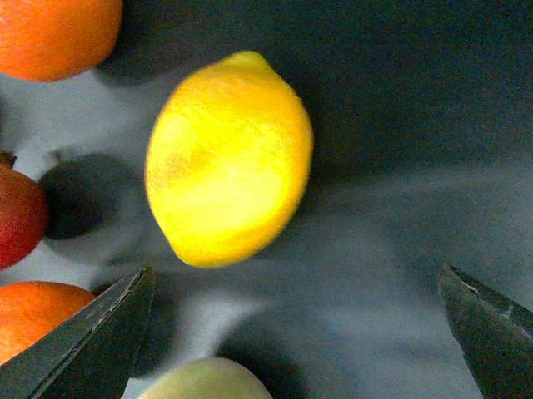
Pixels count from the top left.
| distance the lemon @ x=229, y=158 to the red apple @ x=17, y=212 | 0.151 metres |
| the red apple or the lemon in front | the lemon |
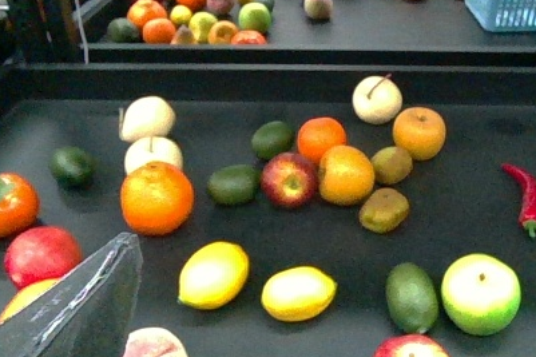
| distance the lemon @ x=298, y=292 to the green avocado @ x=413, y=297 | 0.125 metres |
